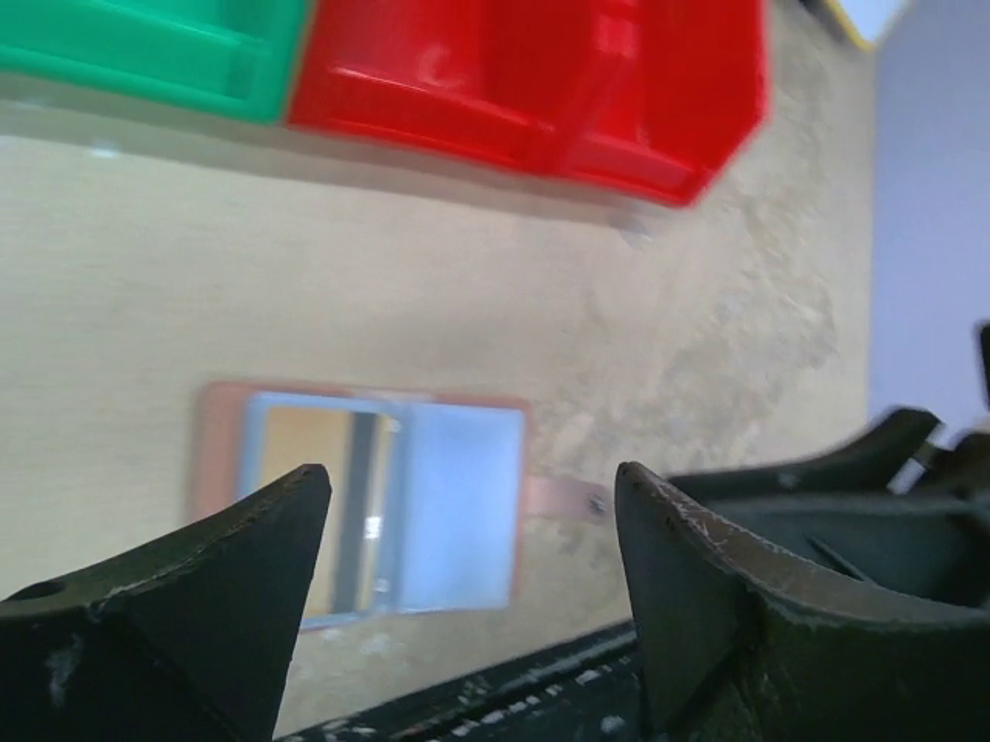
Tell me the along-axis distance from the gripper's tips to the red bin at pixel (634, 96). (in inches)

The red bin at pixel (634, 96) is 11.5 inches ahead.

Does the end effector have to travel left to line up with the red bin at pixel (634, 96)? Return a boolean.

false

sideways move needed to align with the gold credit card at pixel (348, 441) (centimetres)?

5.9 centimetres to the left, roughly.

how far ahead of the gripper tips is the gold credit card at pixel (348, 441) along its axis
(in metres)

That'd be 0.076 metres.

